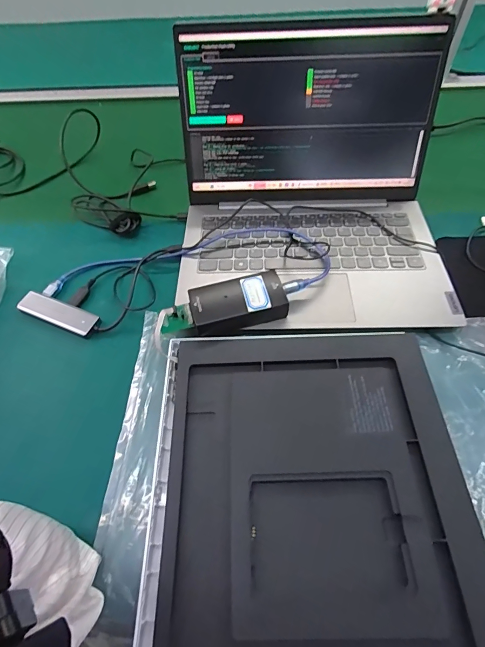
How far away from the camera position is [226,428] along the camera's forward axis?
0.337 meters

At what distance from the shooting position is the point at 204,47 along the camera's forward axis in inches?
17.02

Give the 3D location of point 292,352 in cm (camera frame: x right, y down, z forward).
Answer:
(5.2, 3.0, 37.4)

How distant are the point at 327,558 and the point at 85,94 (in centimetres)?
93.9

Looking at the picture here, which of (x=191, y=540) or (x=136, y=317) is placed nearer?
(x=191, y=540)

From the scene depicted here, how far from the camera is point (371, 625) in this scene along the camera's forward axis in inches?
10.01

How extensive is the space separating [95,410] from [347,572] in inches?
10.62

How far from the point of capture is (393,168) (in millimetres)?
499

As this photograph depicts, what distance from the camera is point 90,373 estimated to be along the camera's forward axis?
1.306 feet

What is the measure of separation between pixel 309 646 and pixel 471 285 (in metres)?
0.391

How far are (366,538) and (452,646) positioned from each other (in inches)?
3.09

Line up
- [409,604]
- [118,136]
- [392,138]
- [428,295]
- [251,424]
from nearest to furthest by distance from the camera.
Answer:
[409,604]
[251,424]
[428,295]
[392,138]
[118,136]

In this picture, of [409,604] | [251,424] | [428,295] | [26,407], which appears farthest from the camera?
[428,295]

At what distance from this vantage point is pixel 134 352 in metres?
0.407

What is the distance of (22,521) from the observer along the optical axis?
0.660 ft

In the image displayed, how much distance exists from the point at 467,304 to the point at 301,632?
1.168 ft

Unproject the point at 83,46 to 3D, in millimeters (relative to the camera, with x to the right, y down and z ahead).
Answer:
(-471, -824, 1082)

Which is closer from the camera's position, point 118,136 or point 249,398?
point 249,398

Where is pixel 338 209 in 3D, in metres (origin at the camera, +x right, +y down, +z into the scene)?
(0.135, -0.160, 0.512)

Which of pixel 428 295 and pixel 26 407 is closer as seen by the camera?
pixel 26 407

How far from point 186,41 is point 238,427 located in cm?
44.2

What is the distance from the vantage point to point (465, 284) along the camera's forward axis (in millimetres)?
430

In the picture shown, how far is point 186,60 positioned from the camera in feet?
1.436
